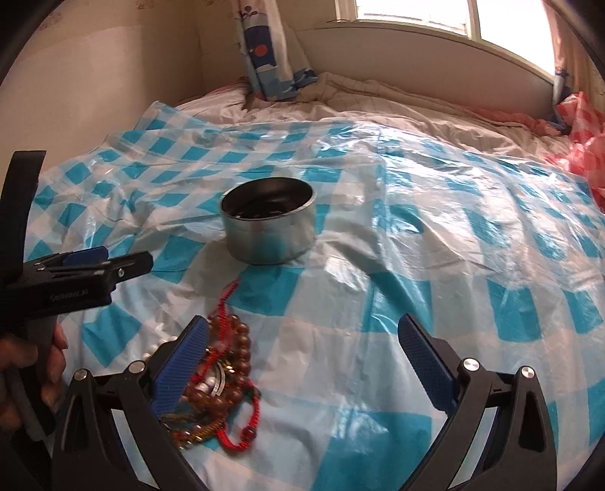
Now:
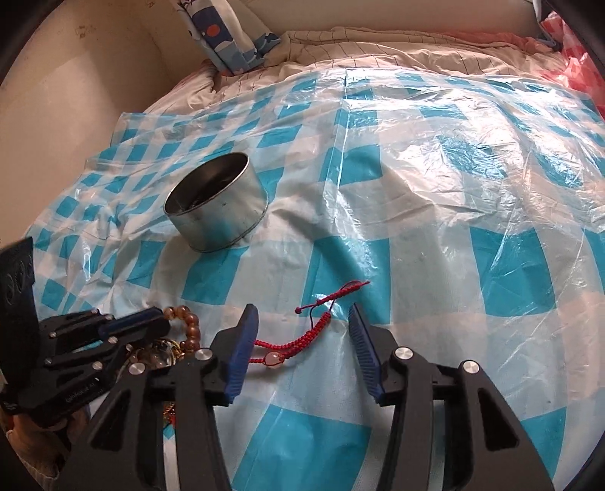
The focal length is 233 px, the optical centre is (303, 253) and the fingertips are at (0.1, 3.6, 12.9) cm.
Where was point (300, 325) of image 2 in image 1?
[363, 340]
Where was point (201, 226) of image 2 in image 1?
[257, 238]
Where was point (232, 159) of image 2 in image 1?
[291, 183]
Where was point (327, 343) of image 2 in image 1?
[389, 355]
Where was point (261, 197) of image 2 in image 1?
[313, 226]
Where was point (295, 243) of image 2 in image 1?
[353, 273]
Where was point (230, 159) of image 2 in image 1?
[289, 183]
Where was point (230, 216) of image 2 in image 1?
[287, 236]
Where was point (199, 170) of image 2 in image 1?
[256, 183]
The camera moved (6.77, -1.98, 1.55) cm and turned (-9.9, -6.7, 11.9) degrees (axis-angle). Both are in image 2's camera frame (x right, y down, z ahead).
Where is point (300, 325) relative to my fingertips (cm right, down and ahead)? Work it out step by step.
Same point in image 1: (363, 340)
Lens distortion: small
With the camera's turn undone = (363, 340) rotated by (9.9, 6.7, -11.9) degrees = (402, 283)
Shift in x = 402 - 300 = 102 px
Pixels from centre = 402 - 303 = 99 px
Depth = (focal length · move right - pixels from centre · move ahead) / shift = (233 · 6.77 - 99 · 1.55) / 102 = (1577.41 - 153.45) / 102 = 1423.96 / 102 = 14.0 cm
Right of the camera ≈ -0.2 cm
Down from the camera ≈ 4.5 cm
From the fingertips = (right, down, depth) - fingertips = (-0.2, 4.5, 14.0) - (0.1, 3.6, 12.9) = (-0.3, 0.9, 1.1) cm
Between the fingers? maybe
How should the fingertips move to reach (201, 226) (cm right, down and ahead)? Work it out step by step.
Same point in image 1: (257, 238)
Lens distortion: too large to triangulate
Estimated depth ≈ 18.1 cm
Right of the camera ≈ -8.5 cm
Down from the camera ≈ -2.3 cm
From the fingertips = (right, down, depth) - fingertips = (-8.5, -2.3, 18.1) - (0.1, 3.6, 12.9) = (-8.6, -5.9, 5.2) cm
Between the fingers? no
